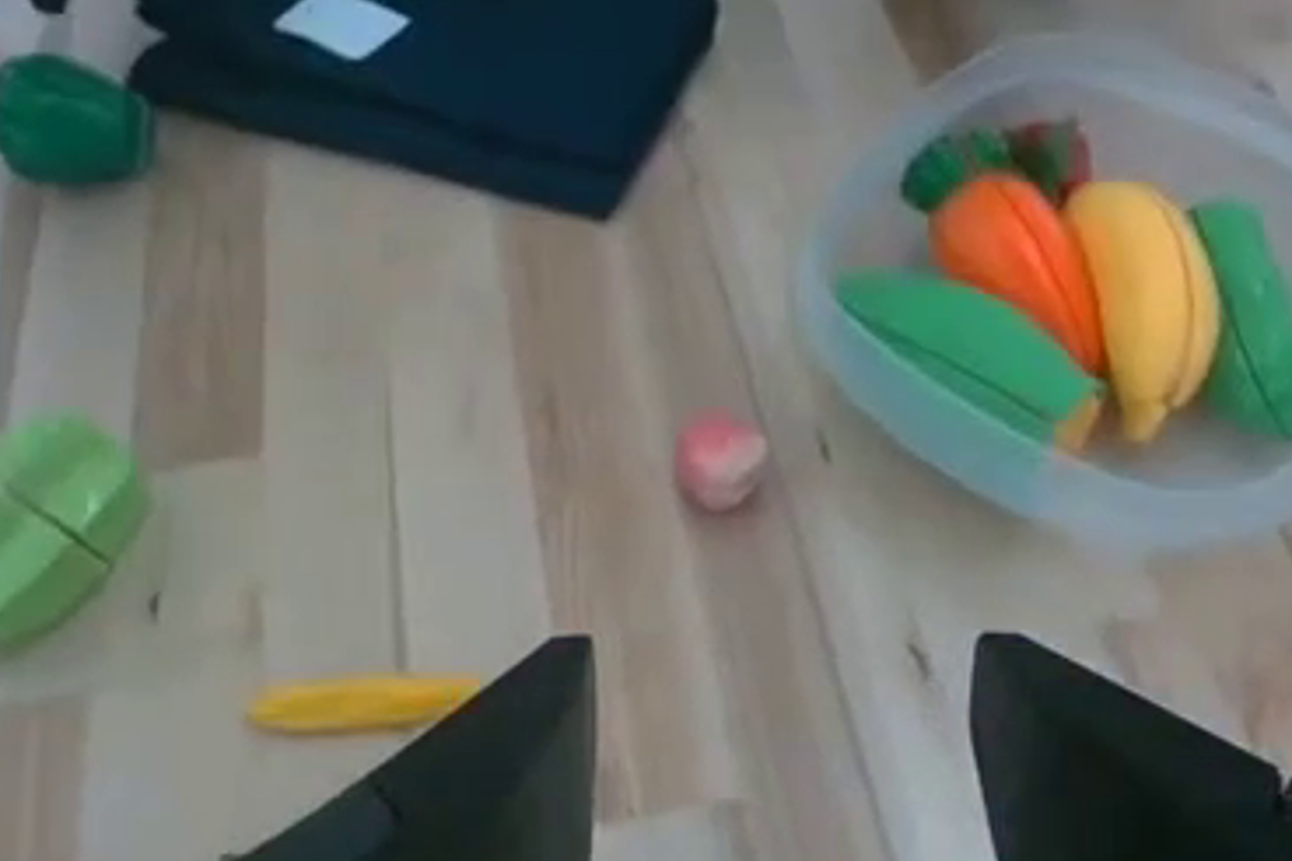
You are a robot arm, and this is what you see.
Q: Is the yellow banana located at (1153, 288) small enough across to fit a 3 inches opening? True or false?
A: true
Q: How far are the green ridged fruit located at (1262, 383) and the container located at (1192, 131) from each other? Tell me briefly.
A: Close to 4.0 inches.
